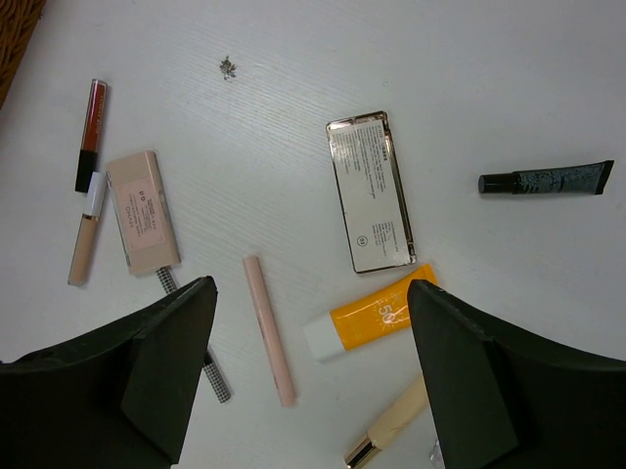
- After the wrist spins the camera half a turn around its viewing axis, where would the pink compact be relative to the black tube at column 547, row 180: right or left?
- Right
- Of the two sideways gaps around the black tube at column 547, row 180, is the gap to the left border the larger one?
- Yes
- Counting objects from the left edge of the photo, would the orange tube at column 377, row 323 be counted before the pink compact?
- No
